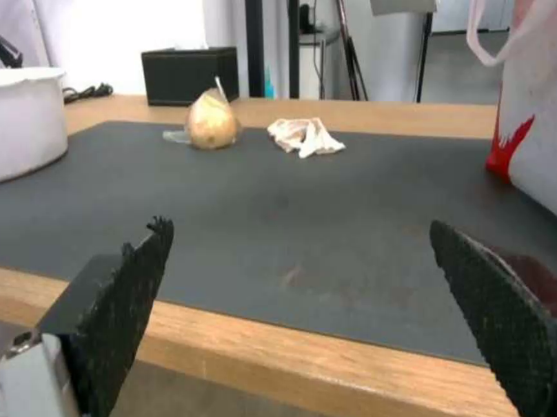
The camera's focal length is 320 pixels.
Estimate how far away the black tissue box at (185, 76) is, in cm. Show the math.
Actual span ≈ 23.6 cm
Edges: (144, 78), (237, 75)
Span in the image = √((237 - 144)² + (78 - 75)²) = 93 px
Distance from the camera = focal length × actual span / span in the image = 320 × 23.6 / 93 = 81.2 cm
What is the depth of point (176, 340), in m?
0.209
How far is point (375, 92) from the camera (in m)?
2.600
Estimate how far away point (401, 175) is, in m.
0.400
